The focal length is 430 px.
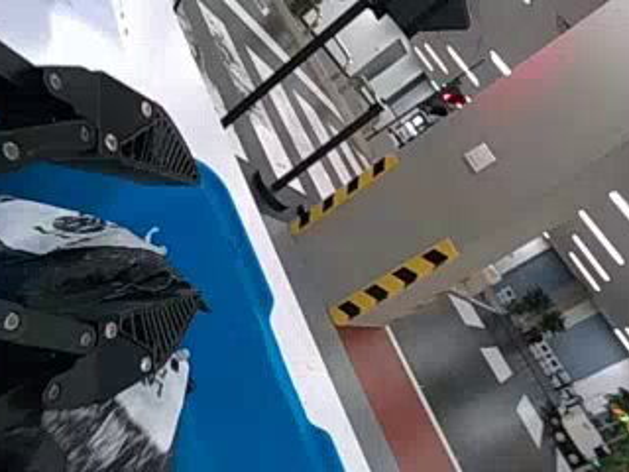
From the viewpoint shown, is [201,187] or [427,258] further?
[427,258]

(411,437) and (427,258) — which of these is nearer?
(427,258)

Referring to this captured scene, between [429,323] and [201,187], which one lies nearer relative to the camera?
[201,187]

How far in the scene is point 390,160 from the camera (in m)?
2.495

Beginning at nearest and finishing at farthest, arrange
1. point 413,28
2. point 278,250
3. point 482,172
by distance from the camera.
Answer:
point 413,28 → point 482,172 → point 278,250

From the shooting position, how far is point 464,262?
95.57 inches

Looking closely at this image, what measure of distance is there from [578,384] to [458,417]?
7782mm

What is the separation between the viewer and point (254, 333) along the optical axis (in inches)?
11.08

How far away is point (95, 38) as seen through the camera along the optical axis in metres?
0.465

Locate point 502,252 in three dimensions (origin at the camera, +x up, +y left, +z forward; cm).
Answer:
(-10.4, -117.3, 260.3)

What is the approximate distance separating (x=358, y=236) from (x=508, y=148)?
935 mm

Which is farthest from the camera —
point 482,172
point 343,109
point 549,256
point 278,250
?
point 549,256

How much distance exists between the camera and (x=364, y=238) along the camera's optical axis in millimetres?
2461

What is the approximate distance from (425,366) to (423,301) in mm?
963

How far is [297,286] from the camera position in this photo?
2362 mm

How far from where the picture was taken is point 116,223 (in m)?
0.309

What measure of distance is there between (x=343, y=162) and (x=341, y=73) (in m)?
4.835

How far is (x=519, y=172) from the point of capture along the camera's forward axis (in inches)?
82.66

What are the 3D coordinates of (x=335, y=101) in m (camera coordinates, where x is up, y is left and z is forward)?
(2.492, -0.387, 7.859)

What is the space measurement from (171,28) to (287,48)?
725.4 centimetres

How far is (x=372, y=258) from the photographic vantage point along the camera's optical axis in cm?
240.7

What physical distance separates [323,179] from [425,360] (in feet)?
6.232

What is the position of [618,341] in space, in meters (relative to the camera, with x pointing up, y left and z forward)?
(-2.349, -6.769, 9.105)
